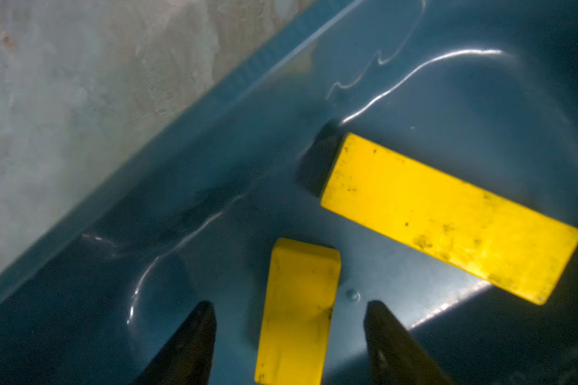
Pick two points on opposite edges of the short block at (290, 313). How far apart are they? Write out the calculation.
Physical size ≈ 2.8 cm
Edge pixels: (263, 310), (330, 319)
Apparent size = √((330 - 263)² + (319 - 310)²) = 68 px
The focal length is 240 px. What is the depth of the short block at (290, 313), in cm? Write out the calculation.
Depth = focal length · physical size / apparent size = 240 · 2.8 / 68 = 9.9 cm
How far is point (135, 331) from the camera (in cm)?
12.7
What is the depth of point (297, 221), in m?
0.113
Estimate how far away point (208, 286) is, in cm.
12.2
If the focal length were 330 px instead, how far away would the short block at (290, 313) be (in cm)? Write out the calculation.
Depth = focal length · physical size / apparent size = 330 · 2.8 / 68 = 13.6 cm
